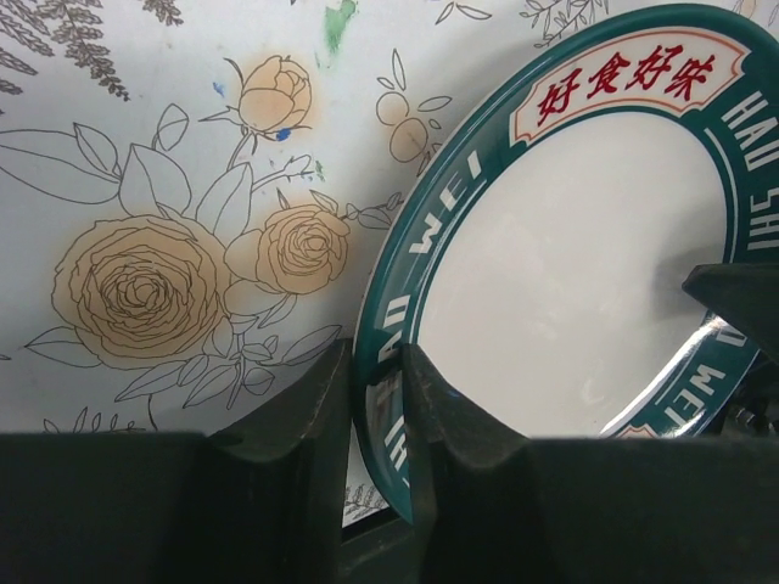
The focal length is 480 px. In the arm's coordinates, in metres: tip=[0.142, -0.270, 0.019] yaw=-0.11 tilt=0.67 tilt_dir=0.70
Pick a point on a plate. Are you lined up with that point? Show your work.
Plate: at (617, 167)
Where the gripper would land if it went straight down: (375, 354)
Gap right in the picture ≈ 0.091 m
Gap up in the picture ≈ 0.052 m
Picture right, in the arm's axes = (cos(yaw), sin(yaw)) = (cos(-0.11), sin(-0.11)) = (0.994, -0.110)
Picture up, in the arm's axes = (-sin(yaw), cos(yaw)) = (0.110, 0.994)
Move = gap right · picture right + gap up · picture up = 0.091 · (0.994, -0.110) + 0.052 · (0.110, 0.994) = (0.096, 0.042) m
Target = tip + move = (0.142, -0.270) + (0.096, 0.042) = (0.238, -0.228) m
Length of the move = √(0.096² + 0.042²) = 0.105 m
Lined up (within 0.02 m)? 0.105 ≥ 0.02, so no
